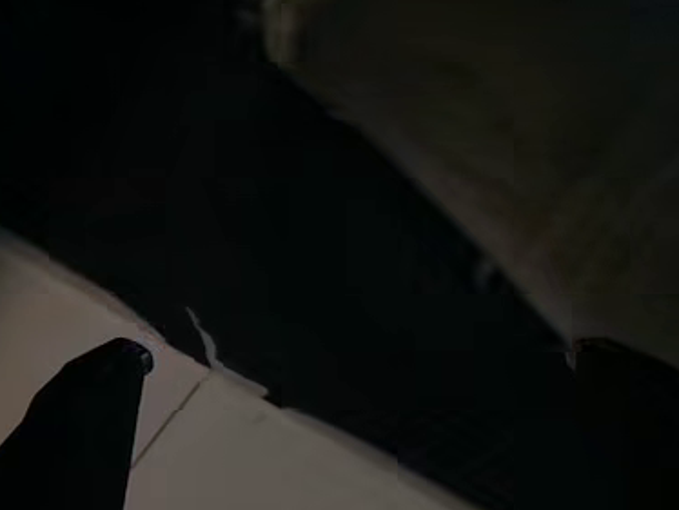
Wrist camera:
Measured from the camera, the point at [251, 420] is 0.726m away.
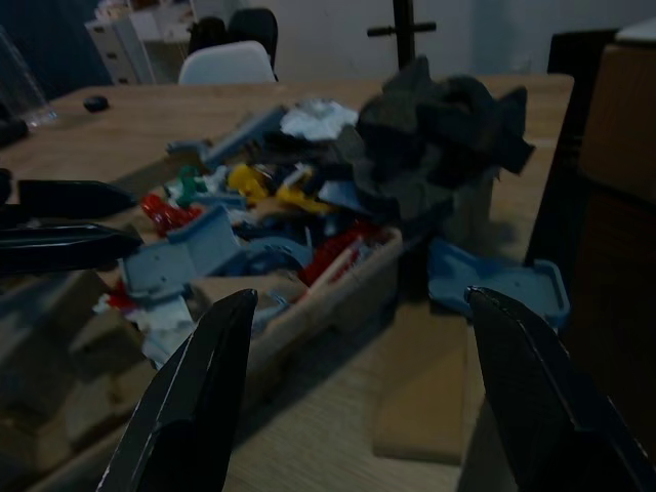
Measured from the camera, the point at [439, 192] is 0.224m away.
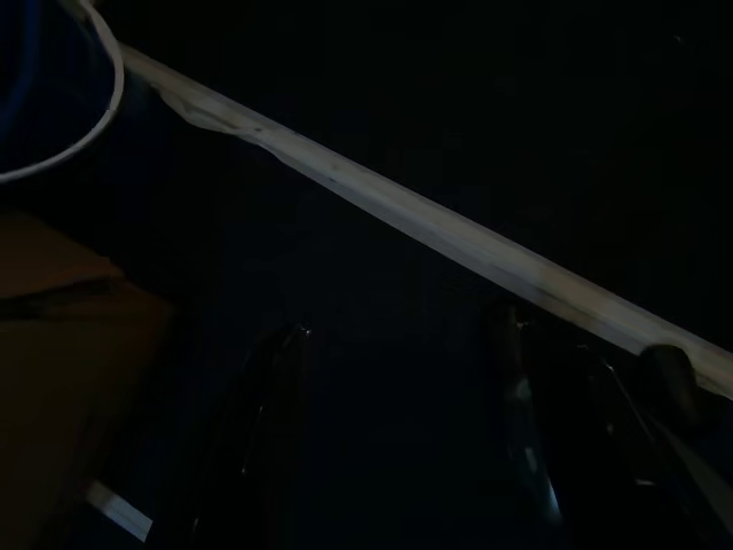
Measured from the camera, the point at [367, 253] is 0.695m away.
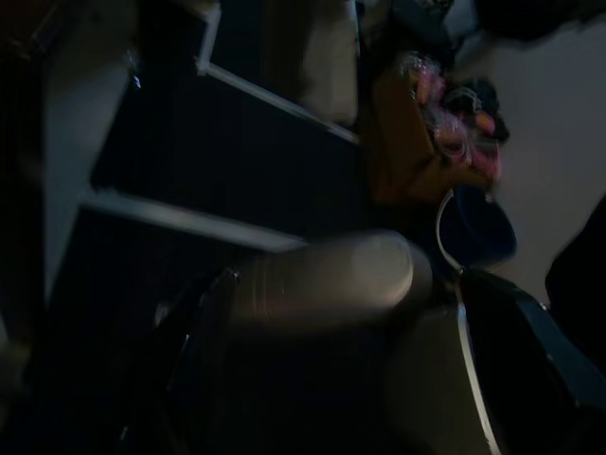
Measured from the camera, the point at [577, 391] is 0.065m away.
